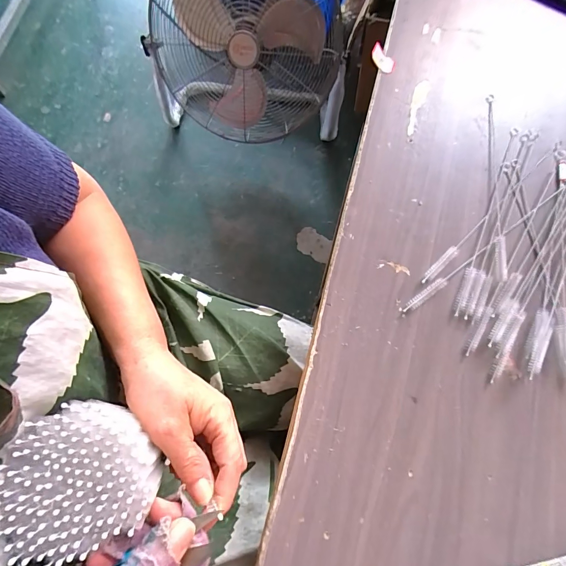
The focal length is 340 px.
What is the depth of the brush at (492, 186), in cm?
37.7
